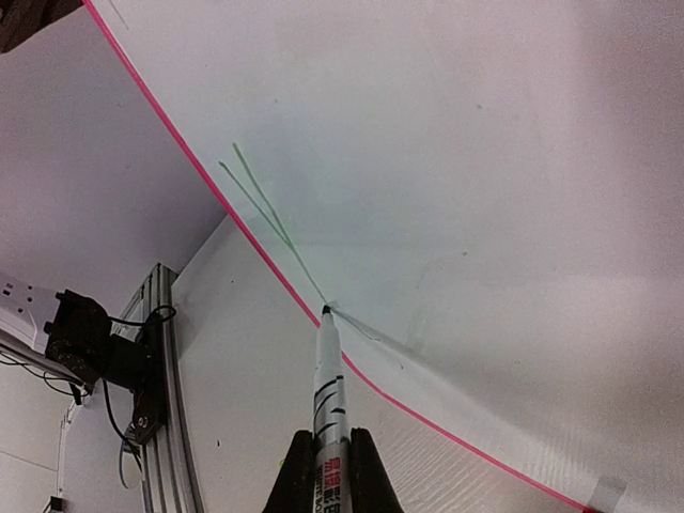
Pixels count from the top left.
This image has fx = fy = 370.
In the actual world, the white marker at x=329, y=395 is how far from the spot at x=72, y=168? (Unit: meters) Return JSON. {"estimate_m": 0.532}
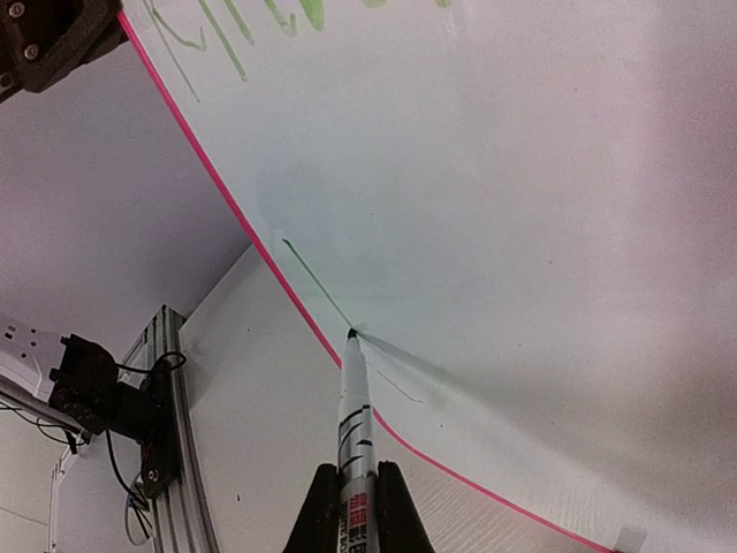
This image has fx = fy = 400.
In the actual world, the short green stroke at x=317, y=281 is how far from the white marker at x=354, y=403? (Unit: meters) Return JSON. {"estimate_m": 0.045}
